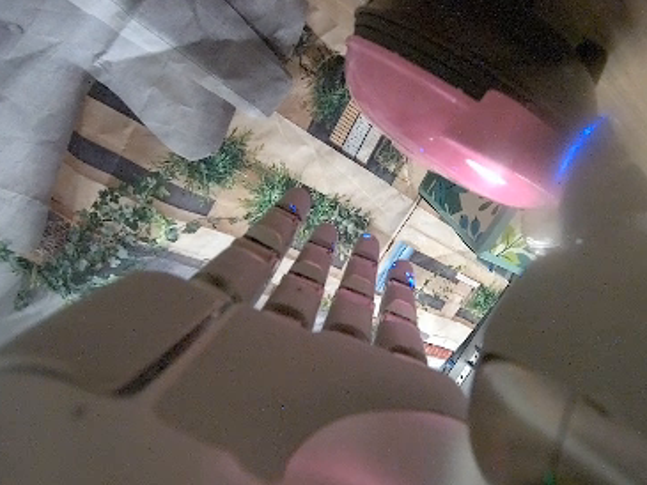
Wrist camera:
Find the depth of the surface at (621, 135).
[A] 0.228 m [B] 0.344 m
[A] 0.228 m
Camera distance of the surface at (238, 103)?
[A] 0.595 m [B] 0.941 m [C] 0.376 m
[A] 0.595 m
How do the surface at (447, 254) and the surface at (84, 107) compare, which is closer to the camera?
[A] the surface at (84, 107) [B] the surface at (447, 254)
[A] the surface at (84, 107)
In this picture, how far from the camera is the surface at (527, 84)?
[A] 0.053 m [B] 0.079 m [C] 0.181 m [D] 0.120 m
[D] 0.120 m
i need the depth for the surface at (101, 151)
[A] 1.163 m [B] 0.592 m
[B] 0.592 m
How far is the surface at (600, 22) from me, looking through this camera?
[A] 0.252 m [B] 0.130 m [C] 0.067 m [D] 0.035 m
[B] 0.130 m
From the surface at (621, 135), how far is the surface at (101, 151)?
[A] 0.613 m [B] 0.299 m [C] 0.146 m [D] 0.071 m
[A] 0.613 m
